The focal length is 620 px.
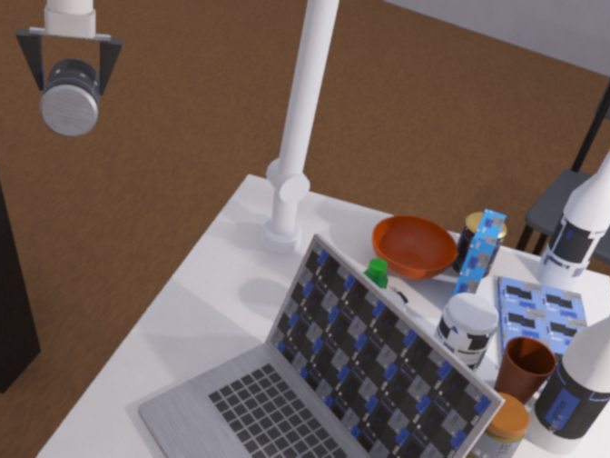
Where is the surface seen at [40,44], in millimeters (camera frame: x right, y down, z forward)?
(-346, -241, 792)

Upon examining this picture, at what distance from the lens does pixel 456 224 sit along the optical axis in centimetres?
268.7

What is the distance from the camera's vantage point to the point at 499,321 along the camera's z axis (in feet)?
3.645

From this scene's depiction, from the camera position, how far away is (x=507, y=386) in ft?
3.106

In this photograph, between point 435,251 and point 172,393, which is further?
point 435,251

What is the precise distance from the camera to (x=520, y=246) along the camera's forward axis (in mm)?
2046

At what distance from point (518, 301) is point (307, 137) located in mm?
485

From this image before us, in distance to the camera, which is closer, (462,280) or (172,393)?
(172,393)

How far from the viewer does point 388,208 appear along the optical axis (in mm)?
2719

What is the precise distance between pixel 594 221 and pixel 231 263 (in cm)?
63.5

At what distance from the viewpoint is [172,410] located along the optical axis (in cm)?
87.8

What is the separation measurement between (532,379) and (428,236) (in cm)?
38.5

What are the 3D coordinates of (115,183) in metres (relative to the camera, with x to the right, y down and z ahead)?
(-0.819, -0.198, 2.641)

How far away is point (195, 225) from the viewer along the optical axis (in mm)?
2481

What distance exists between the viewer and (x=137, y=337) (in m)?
0.986

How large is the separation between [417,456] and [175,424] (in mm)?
330

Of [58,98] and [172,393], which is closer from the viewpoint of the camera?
[58,98]
